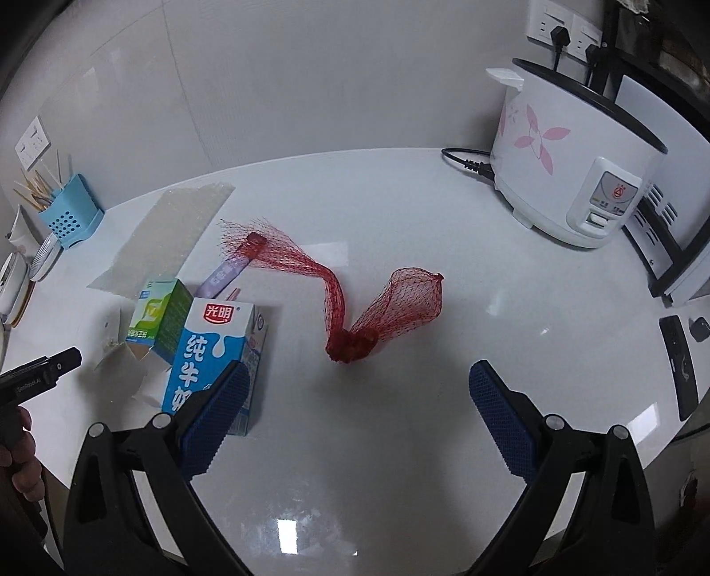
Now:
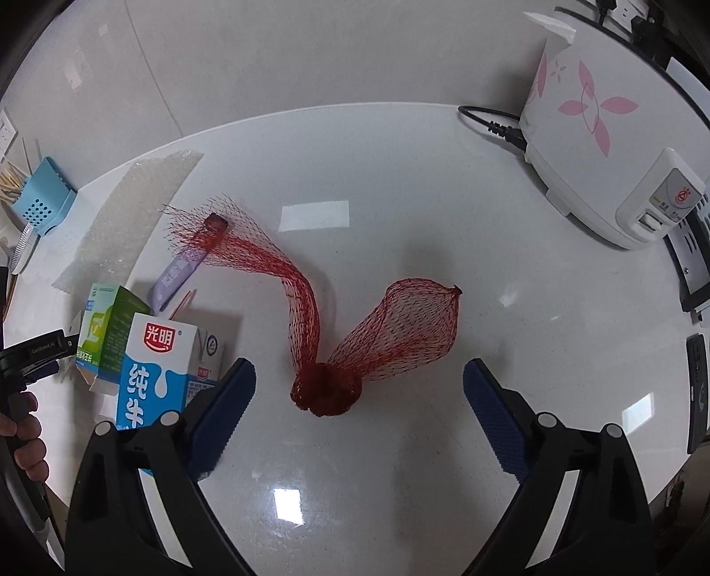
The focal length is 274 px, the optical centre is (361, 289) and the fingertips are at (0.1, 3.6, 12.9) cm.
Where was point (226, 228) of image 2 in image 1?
[265, 243]
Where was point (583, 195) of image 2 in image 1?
[540, 208]
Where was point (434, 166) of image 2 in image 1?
[422, 198]
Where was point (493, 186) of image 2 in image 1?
[468, 210]
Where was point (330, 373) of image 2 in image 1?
[353, 336]
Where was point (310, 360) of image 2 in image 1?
[338, 327]
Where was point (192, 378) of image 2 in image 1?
[246, 342]
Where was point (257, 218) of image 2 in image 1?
[290, 236]
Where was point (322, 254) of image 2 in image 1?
[343, 262]
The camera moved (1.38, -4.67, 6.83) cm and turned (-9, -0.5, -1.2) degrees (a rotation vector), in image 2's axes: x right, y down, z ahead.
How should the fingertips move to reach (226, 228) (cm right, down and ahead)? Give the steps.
Same point in image 1: (265, 243)
Lens distortion: too large to triangulate
Depth ≈ 21.4 cm
Right of the camera ≈ -11.8 cm
Down from the camera ≈ -5.3 cm
Offset = (right, down, depth) − fingertips = (-11.8, -5.3, 21.4) − (0.1, 3.6, 12.9) = (-11.9, -8.9, 8.5) cm
Would the fingertips close on that exact spot? no
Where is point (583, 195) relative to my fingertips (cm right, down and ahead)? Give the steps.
Same point in image 1: (540, 208)
Lens distortion: too large to triangulate
Depth ≈ 17.6 cm
Right of the camera ≈ 20.2 cm
Down from the camera ≈ -8.5 cm
Offset = (right, down, depth) − fingertips = (20.2, -8.5, 17.6) − (0.1, 3.6, 12.9) = (20.1, -12.1, 4.7) cm
Would the fingertips close on that exact spot? no
